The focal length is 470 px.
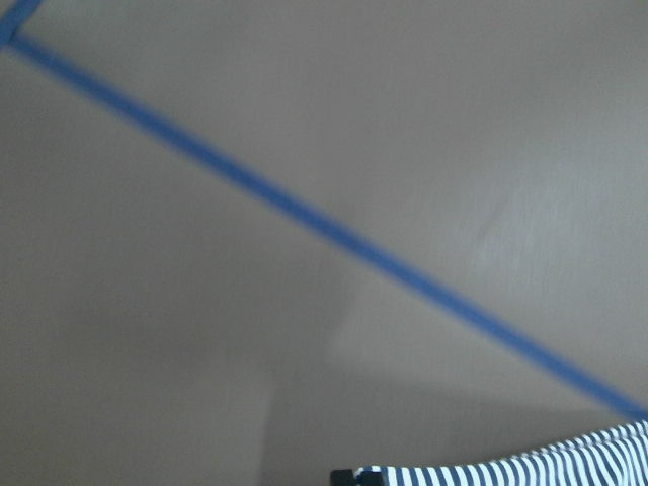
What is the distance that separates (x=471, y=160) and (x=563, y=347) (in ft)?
0.373

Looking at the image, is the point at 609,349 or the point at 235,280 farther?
the point at 609,349

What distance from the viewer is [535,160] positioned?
27.1cm

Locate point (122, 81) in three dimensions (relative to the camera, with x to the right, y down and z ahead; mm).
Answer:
(-101, -82, 234)

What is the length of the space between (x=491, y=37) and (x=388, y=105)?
0.083 meters

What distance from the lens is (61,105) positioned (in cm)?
22.7

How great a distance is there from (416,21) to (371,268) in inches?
5.74

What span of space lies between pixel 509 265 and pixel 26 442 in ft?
0.802

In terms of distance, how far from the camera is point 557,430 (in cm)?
24.5

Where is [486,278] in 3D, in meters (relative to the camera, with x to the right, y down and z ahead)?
(0.087, 0.018, 0.254)

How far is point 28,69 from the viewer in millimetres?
226

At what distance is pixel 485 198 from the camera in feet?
0.856

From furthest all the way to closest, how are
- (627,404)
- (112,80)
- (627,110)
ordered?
(627,110), (627,404), (112,80)

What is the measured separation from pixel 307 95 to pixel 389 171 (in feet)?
0.193

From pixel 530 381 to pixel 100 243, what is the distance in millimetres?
226

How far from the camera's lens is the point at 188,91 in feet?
0.784

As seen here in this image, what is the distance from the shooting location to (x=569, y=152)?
10.88 inches

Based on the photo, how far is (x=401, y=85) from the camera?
25.9 cm

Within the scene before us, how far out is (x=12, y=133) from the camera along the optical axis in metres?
0.217

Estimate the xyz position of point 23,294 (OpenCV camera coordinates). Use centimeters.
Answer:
(-13.4, 2.2, 20.9)

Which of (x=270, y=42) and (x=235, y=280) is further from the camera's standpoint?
(x=270, y=42)

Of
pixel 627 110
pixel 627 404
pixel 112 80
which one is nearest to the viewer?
pixel 112 80

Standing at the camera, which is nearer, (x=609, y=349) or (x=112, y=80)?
(x=112, y=80)
